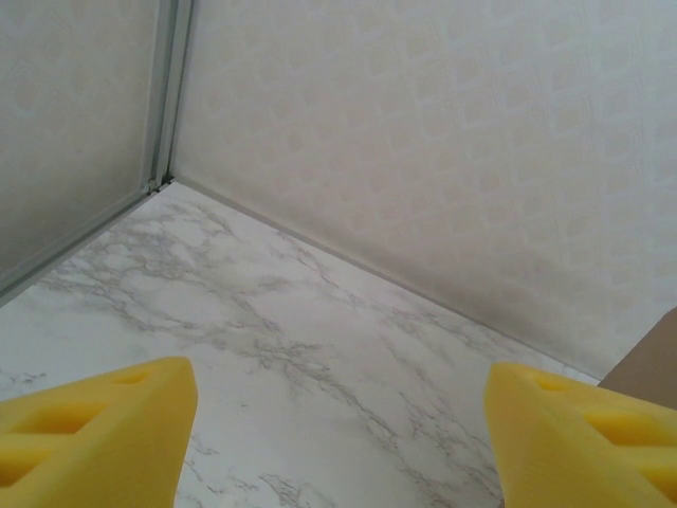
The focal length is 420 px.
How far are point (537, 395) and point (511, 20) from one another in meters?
0.471

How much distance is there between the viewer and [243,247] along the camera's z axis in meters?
0.564

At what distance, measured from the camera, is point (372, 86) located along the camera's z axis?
1.659ft

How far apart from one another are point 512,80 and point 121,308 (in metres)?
0.489

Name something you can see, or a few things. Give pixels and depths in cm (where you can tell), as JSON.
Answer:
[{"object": "box", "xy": [653, 361]}, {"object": "aluminium frame post", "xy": [167, 95], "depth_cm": 56.2}]

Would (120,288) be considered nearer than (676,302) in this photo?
Yes

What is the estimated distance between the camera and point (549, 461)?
0.067 meters

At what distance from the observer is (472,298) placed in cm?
63.9

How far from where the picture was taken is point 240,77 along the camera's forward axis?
0.546 m

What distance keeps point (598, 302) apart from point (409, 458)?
36.9 centimetres

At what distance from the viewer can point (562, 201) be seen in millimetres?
520

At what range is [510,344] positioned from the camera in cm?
61.4

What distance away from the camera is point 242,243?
1.858 ft

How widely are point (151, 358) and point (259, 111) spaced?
346 millimetres

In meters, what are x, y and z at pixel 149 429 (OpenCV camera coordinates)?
(-0.034, 0.032, 0.074)

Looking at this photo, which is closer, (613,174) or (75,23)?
(75,23)

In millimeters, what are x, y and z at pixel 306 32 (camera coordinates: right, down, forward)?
(-37, -263, 493)

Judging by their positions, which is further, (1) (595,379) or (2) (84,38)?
(1) (595,379)
